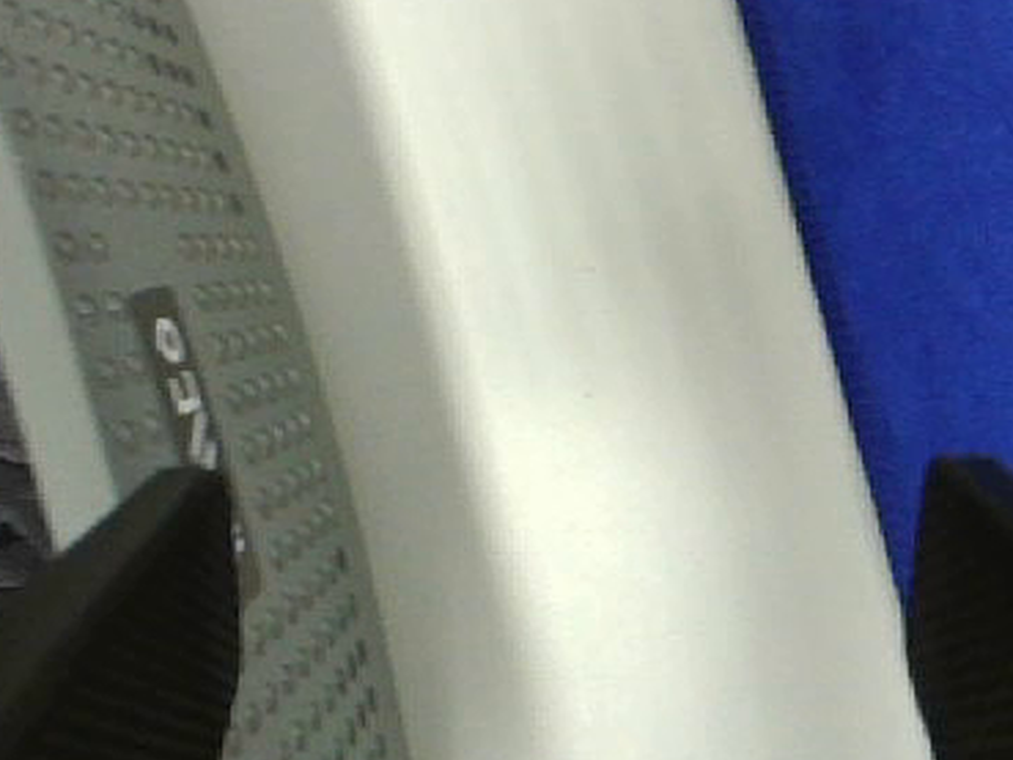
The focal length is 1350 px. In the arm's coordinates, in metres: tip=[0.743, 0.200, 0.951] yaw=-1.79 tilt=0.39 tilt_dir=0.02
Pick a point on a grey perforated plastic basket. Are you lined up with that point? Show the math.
Grey perforated plastic basket: at (124, 259)
Going straight down, the gripper lands at: (634, 343)
Offset right in the image ~ -0.078 m
Offset up in the image ~ 0.024 m
Image right, in the arm's axes = (cos(yaw), sin(yaw)) = (cos(-1.79), sin(-1.79)) = (-0.217, -0.976)
Image up, in the arm's axes = (-sin(yaw), cos(yaw)) = (0.976, -0.217)
Move = offset right * image right + offset up * image up = -0.078 * (-0.217, -0.976) + 0.024 * (0.976, -0.217) = (0.040, 0.071) m
Target = tip + move = (0.743, 0.200) + (0.040, 0.071) = (0.783, 0.271) m
Distance to move = sqrt(0.040**2 + 0.071**2) = 0.081 m
Lined up (within 0.02 m)? 0.081 >= 0.02, so no
